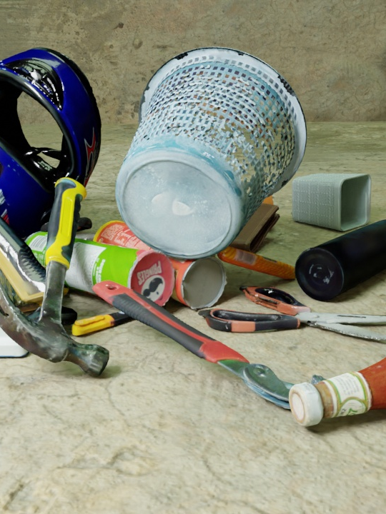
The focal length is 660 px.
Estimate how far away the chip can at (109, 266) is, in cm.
83.5
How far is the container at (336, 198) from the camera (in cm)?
115.4
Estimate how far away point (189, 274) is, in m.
0.835
